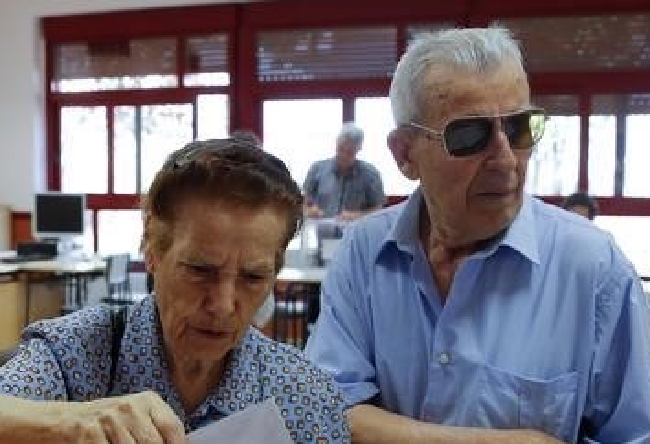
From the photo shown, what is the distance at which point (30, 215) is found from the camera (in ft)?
31.9

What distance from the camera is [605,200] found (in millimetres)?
8554

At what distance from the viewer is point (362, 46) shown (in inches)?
357

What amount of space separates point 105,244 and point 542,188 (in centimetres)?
417

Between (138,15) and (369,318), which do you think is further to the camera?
(138,15)

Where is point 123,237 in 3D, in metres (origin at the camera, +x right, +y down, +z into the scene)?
(-2.02, 0.15, 9.80)

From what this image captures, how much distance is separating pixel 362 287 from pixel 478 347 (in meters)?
0.24

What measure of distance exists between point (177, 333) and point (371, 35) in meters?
7.87

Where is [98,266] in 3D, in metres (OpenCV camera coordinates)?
(-1.86, 0.37, 7.98)

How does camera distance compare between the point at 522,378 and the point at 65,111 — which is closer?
the point at 522,378

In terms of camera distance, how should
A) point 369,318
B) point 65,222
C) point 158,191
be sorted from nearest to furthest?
point 158,191 < point 369,318 < point 65,222

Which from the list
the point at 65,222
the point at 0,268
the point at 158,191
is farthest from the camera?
the point at 65,222

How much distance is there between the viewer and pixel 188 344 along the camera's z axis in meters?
1.40

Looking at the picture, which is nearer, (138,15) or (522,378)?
(522,378)

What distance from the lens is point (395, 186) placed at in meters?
9.01

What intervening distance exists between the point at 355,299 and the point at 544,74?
7.23m

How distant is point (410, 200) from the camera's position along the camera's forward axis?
1.77 metres

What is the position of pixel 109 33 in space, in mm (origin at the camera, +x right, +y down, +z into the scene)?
(-2111, -1848, 9615)

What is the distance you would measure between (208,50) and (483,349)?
8184 millimetres

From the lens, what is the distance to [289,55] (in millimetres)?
9231

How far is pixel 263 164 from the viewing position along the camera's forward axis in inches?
55.1

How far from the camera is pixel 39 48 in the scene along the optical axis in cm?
978

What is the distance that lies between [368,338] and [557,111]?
23.5ft
